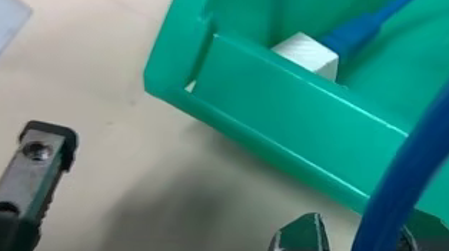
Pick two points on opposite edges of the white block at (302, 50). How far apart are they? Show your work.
True span ≈ 1.9 cm
Edge pixels: (284, 41), (337, 67)
Span in pixels = √((337 - 284)² + (67 - 41)²) = 59 px
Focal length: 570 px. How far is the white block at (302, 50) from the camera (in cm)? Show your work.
Depth = focal length × true span / span in pixels = 570 × 1.9 / 59 = 18.4 cm
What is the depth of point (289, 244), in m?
0.079
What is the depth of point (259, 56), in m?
0.153
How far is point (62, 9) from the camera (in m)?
0.224
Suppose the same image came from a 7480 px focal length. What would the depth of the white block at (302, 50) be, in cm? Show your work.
Depth = focal length × true span / span in pixels = 7480 × 1.9 / 59 = 240.9 cm
